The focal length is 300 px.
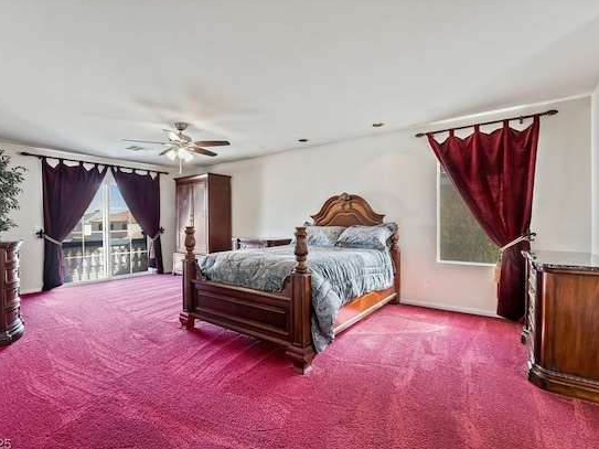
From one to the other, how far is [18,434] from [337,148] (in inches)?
185

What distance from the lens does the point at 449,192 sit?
4.05 metres

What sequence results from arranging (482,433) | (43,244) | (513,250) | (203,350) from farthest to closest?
(43,244)
(513,250)
(203,350)
(482,433)

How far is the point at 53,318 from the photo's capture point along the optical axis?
381cm

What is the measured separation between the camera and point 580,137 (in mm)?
3216

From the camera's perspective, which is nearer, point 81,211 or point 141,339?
point 141,339

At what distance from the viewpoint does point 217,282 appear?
10.5ft

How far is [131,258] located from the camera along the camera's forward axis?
6563mm

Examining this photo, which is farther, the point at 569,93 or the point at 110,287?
the point at 110,287

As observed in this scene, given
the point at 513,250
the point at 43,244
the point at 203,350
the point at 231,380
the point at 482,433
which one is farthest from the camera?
the point at 43,244

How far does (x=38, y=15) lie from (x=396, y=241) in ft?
13.9

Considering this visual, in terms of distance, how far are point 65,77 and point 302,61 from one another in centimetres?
209

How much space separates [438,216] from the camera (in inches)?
162

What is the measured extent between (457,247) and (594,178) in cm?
154

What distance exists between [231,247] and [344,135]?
3688 millimetres

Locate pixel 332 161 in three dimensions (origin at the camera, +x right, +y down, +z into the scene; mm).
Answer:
(566, -1074, 5102)

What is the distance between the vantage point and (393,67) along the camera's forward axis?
99.6 inches

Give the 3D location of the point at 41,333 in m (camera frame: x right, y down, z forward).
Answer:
(-2.82, 1.19, 3.31)

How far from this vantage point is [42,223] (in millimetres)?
5254

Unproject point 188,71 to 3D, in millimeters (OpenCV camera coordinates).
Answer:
(-948, -1306, 2554)

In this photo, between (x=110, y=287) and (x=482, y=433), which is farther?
(x=110, y=287)

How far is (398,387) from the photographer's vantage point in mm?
2227

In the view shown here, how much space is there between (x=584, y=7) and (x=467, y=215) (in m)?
2.51
